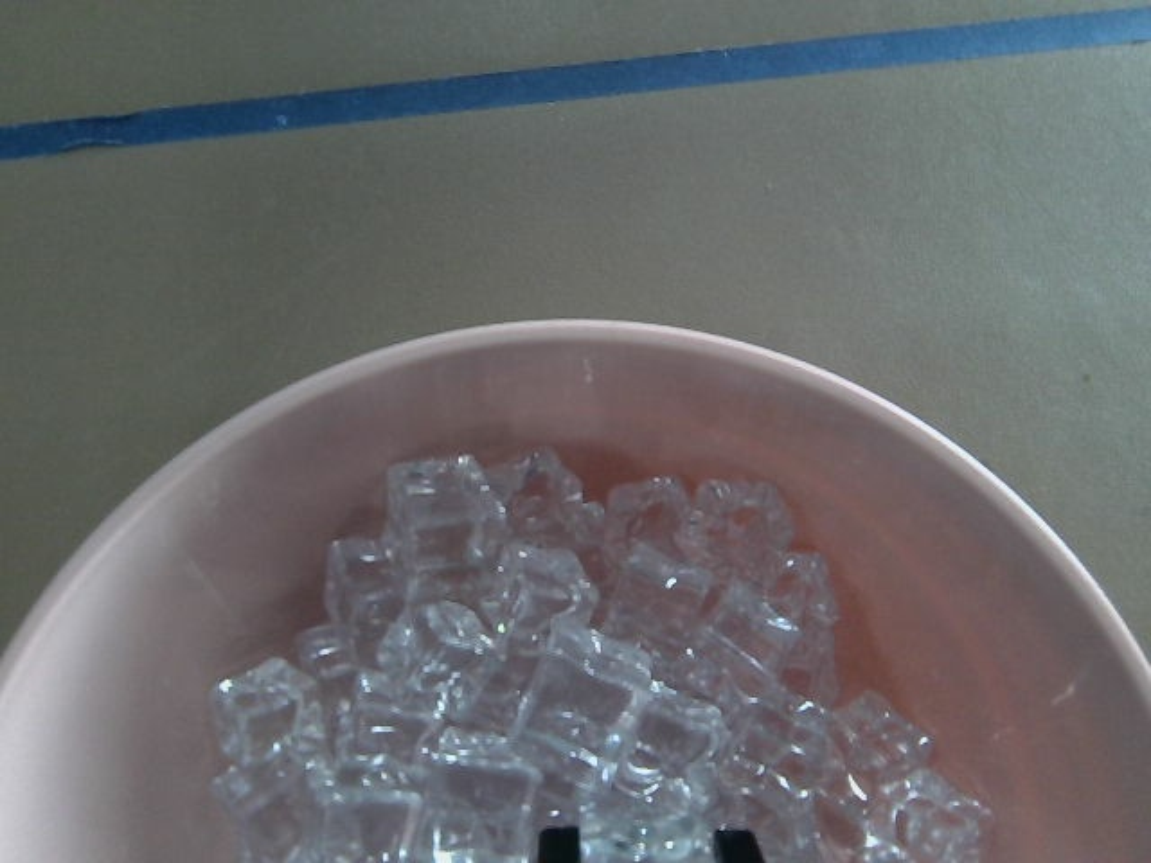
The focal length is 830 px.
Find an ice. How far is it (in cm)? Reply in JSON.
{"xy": [265, 709], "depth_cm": 18.4}
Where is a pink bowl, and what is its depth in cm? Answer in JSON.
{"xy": [977, 621], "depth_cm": 15.7}
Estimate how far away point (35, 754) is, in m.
0.141
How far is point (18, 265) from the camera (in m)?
0.237
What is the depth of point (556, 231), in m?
0.238
